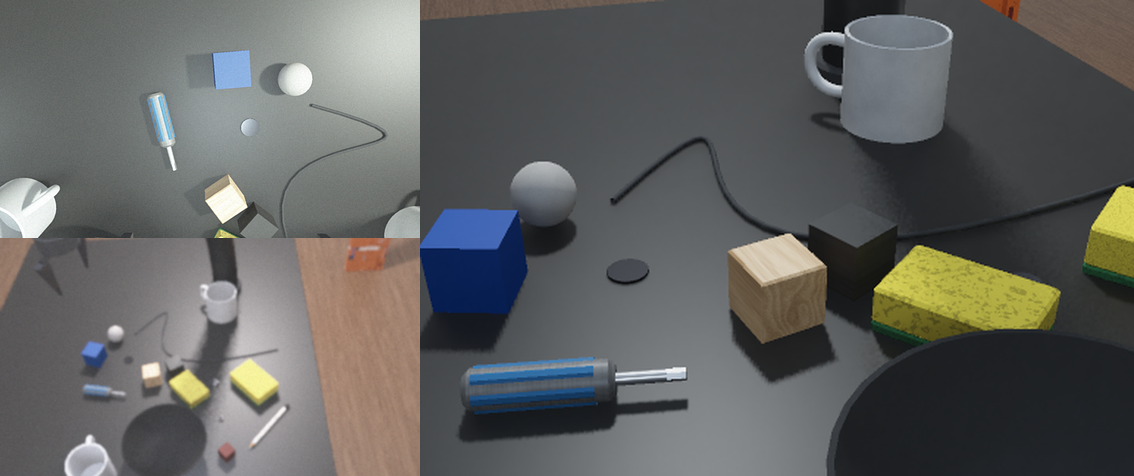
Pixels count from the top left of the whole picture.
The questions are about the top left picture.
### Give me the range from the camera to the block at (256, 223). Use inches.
That's 17.9 in.

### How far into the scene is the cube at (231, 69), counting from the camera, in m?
The cube at (231, 69) sits about 0.409 m away.

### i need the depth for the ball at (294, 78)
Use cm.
The depth is 41.5 cm.

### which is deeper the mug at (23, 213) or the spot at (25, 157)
The spot at (25, 157), by depth.

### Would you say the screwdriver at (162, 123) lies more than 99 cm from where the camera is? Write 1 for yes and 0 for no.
0

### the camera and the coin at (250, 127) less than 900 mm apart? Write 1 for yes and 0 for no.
1

